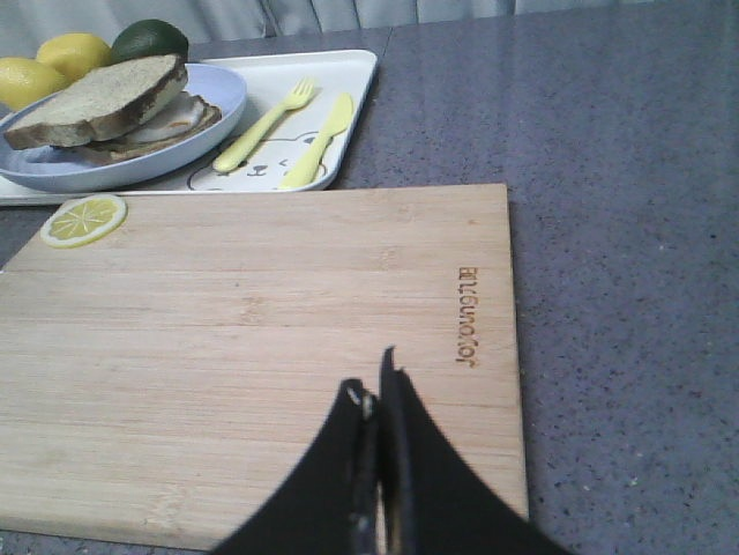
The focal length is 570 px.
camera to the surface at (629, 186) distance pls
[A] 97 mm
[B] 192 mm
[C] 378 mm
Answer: C
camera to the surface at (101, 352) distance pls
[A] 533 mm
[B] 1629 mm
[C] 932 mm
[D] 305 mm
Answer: D
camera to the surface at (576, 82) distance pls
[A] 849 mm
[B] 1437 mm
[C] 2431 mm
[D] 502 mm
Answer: D
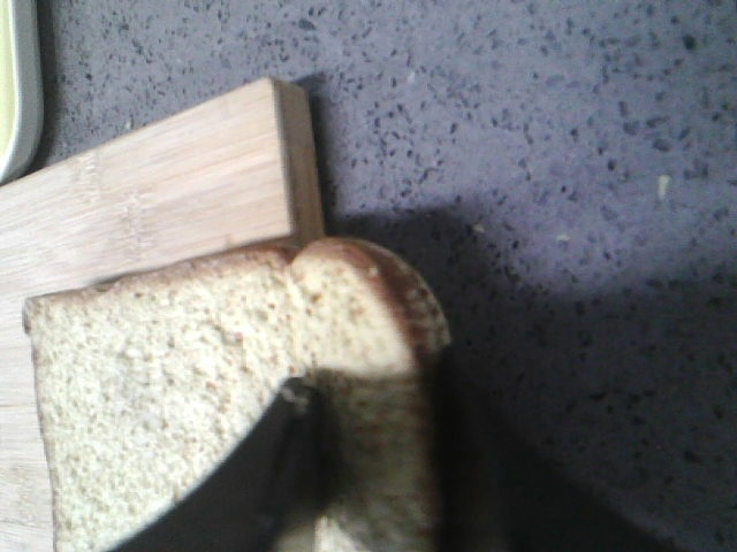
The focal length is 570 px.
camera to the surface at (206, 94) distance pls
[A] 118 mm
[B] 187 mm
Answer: B
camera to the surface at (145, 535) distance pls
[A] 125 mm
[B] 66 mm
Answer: B
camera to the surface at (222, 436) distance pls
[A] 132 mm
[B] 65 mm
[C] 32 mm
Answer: A
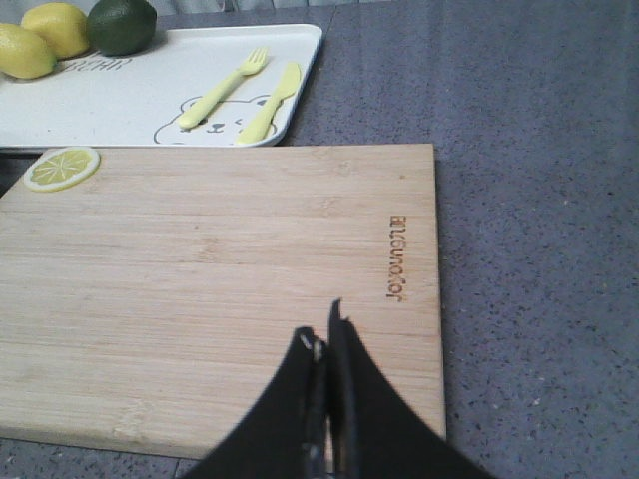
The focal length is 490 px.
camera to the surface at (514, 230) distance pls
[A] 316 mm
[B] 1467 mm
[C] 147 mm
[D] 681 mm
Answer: A
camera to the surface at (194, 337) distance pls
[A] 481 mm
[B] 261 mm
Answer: B
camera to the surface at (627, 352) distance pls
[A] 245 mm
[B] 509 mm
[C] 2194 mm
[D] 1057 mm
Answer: A
